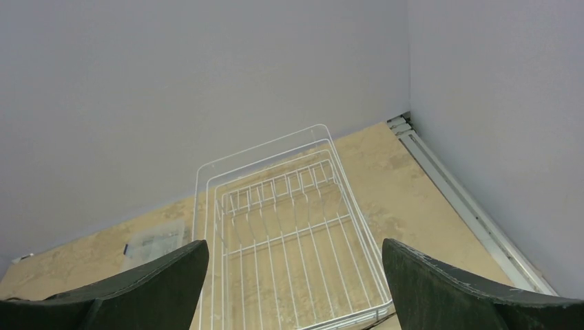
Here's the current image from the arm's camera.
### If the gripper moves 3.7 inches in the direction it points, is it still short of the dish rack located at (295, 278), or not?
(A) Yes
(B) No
A

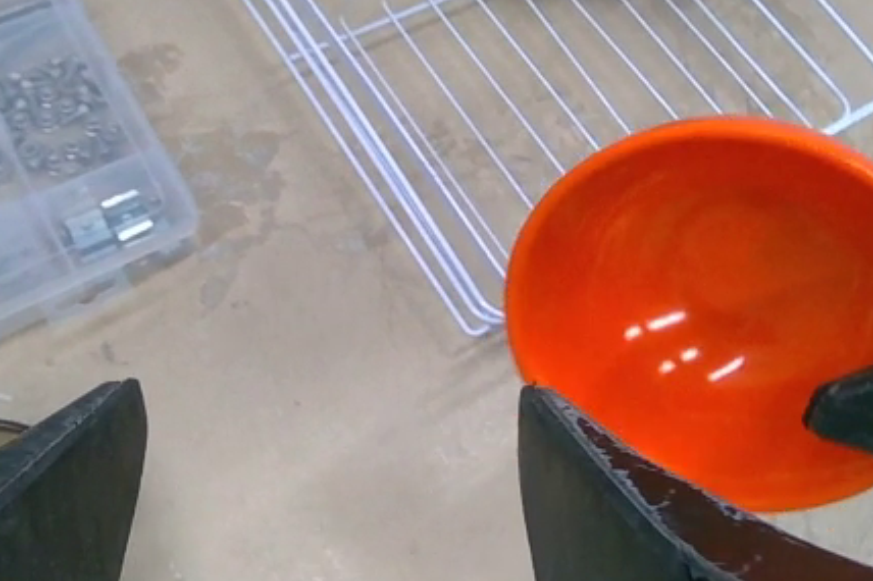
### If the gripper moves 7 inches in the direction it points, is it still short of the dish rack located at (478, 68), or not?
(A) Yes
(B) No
A

